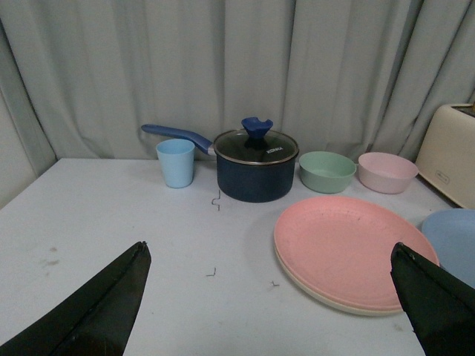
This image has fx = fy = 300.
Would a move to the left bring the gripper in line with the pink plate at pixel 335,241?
No.
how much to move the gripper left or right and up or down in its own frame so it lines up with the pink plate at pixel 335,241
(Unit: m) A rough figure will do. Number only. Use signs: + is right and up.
[0.15, -0.25]
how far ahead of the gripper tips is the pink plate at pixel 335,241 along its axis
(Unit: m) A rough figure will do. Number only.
0.28
